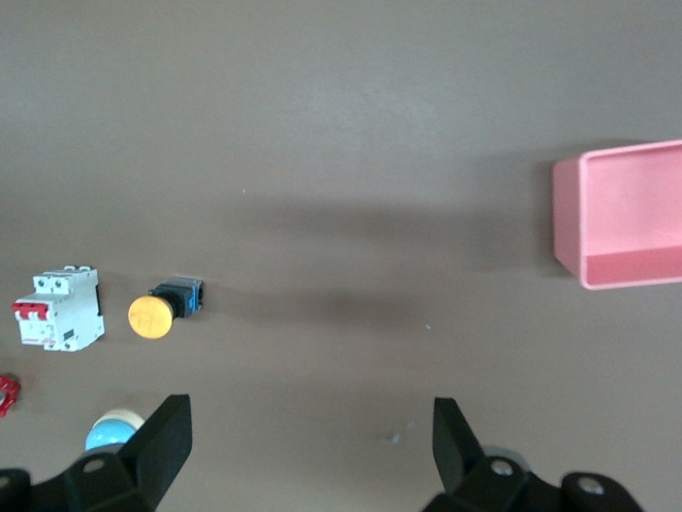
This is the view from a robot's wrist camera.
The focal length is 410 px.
Q: How much is the width of the yellow button located at <150, 314>?
A: 3.9 cm
